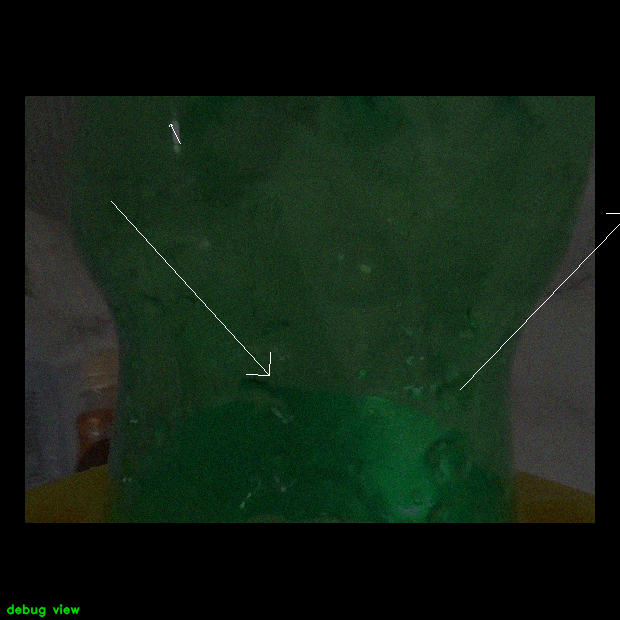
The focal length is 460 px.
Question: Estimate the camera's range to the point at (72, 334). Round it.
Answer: 0.25 m.

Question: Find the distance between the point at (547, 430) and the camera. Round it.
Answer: 0.20 m.

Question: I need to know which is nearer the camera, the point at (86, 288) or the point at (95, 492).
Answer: The point at (95, 492).

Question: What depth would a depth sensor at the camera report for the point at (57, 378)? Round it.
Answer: 0.25 m.

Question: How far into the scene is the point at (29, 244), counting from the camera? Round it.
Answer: 0.26 m.

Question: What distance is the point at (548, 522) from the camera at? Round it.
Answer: 0.07 m.

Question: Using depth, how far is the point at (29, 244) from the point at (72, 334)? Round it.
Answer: 0.06 m.

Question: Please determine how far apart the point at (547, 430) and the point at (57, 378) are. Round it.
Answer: 0.25 m.

